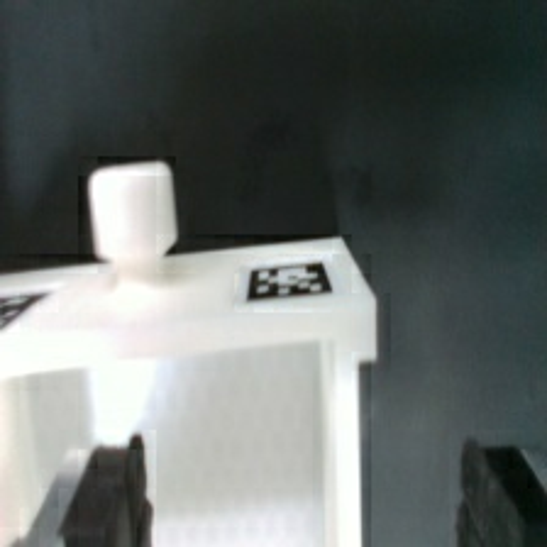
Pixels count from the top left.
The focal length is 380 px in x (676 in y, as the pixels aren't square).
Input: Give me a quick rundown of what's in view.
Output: An open, box-like object with a knob on its rim sits on a plain surface, partly cut off by the frame. Square-patterned markers are stuck to the rim, one of them only partly visible. Gripper fingers show at the bottom left and bottom right.
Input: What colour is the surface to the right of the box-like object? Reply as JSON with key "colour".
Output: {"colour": "dark grey"}
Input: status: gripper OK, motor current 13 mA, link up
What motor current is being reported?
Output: The motor current is reported as 13 mA.
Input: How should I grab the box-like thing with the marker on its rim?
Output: Pinch it by the knob.
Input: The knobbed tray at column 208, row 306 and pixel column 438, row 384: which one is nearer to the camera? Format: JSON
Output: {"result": "knobbed tray at column 208, row 306"}
